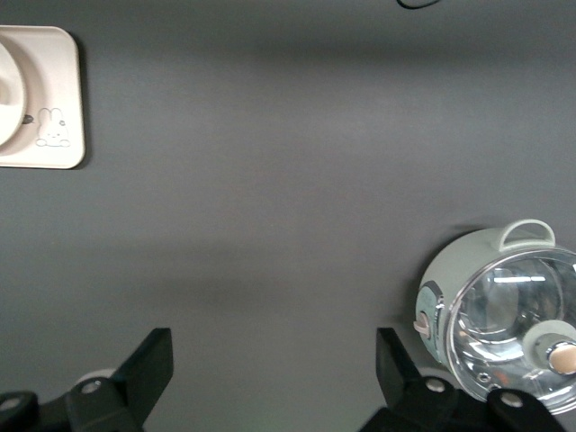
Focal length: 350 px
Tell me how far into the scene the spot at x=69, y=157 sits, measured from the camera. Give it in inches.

22.9 inches

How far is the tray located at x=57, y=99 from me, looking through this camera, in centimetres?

56.9 centimetres

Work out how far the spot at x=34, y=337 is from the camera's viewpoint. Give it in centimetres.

64.9 centimetres

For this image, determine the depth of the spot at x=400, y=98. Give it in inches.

21.5 inches

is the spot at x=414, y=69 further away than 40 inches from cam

no

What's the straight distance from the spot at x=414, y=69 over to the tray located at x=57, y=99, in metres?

0.579 metres

